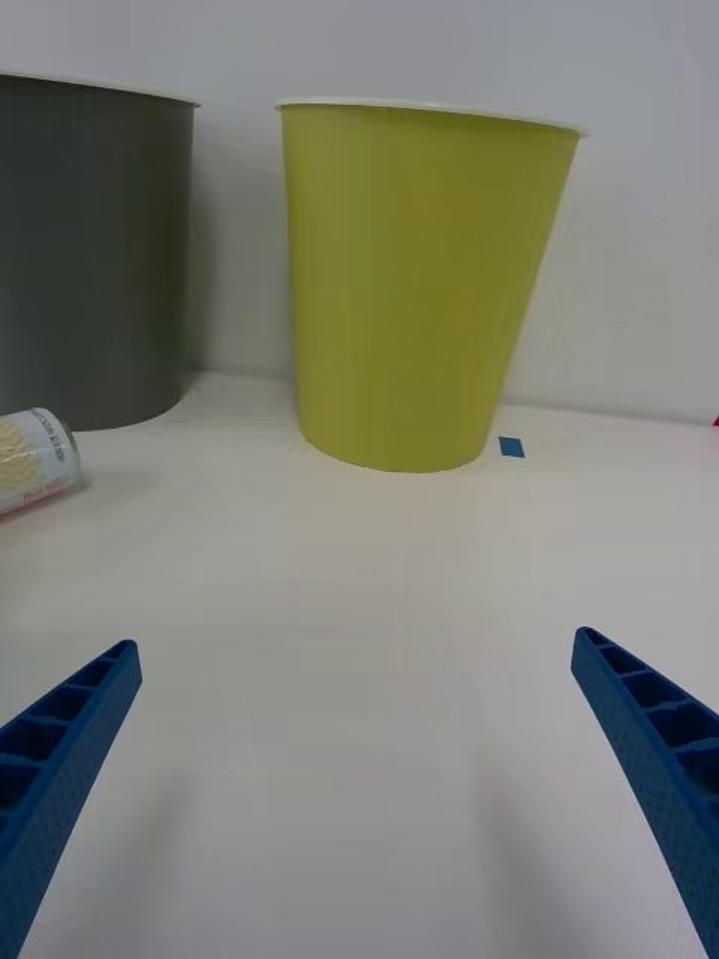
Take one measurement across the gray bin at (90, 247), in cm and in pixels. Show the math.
True size: about 22.6 cm
Edge pixels: (97, 87), (97, 429)
Apparent size = 429 - 87 = 342 px
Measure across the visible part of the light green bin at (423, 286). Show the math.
True size: about 22.8 cm
Edge pixels: (402, 473), (430, 108)
Apparent size = sqrt((430 - 402)^2 + (473 - 108)^2) = 366 px
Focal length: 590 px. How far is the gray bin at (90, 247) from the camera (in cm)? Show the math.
Distance = focal length * true size / apparent size = 590 * 22.6 / 342 = 39.0 cm
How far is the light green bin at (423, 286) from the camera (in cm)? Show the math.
Distance = focal length * true size / apparent size = 590 * 22.8 / 366 = 36.8 cm
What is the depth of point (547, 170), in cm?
33.9
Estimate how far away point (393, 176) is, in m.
0.326
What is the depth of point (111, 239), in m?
0.391
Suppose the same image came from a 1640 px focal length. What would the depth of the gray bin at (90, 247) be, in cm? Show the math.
Distance = focal length * true size / apparent size = 1640 * 22.6 / 342 = 108.4 cm
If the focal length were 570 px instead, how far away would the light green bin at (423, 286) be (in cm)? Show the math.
Distance = focal length * true size / apparent size = 570 * 22.8 / 366 = 35.5 cm
